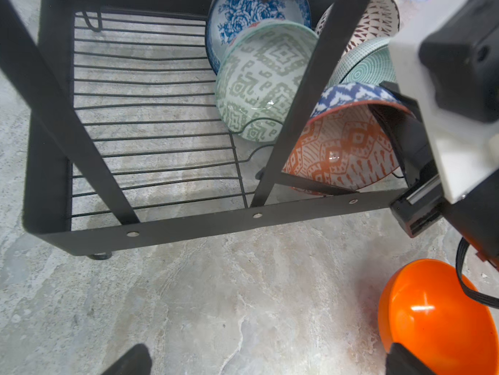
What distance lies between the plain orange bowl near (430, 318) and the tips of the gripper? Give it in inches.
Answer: 9.1
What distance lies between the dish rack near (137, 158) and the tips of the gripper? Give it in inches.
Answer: 9.5
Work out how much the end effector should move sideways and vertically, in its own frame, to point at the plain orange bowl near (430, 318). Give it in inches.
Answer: 6.6 right, then 4.4 down
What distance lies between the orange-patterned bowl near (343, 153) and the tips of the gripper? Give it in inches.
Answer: 8.2
